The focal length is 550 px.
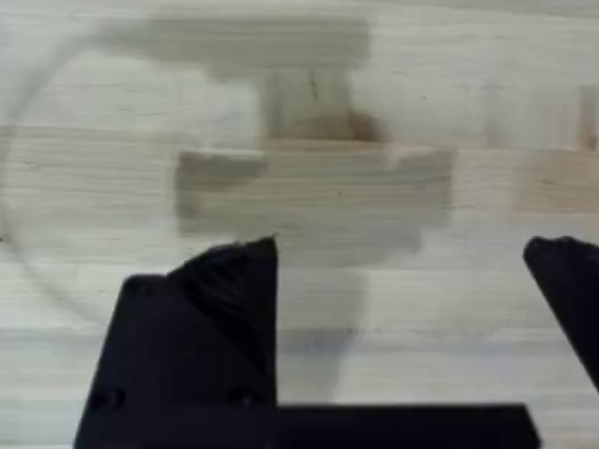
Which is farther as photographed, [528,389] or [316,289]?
[528,389]

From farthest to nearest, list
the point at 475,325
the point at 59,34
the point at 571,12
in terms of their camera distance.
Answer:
the point at 475,325 → the point at 571,12 → the point at 59,34

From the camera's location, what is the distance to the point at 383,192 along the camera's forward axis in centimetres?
39.2

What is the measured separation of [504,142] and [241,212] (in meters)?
0.193

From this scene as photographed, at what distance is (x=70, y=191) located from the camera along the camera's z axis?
0.360 meters

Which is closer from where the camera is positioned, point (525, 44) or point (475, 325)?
point (525, 44)

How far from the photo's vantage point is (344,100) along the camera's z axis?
37.3 cm

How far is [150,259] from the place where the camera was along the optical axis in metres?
0.378

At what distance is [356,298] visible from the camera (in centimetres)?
40.7

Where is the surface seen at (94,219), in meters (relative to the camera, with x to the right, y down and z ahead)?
(-0.139, -0.003, 0.367)

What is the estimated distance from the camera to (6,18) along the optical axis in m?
0.332

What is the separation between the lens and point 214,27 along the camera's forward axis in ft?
1.150

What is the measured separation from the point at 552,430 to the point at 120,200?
1.257 feet

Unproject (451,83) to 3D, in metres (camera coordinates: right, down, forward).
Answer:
(0.104, -0.097, 0.381)

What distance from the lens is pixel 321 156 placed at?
1.245 feet

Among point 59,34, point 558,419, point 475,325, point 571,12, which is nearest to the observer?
point 59,34

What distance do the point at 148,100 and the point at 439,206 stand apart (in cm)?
21.5

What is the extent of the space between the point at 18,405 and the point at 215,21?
0.987 ft

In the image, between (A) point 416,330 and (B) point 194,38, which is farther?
(A) point 416,330

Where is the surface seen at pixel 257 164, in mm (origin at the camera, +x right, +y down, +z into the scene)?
(-29, -41, 374)

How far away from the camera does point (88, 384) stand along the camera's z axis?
39.1 cm

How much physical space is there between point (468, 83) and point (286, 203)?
150 millimetres

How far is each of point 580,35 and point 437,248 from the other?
177 mm
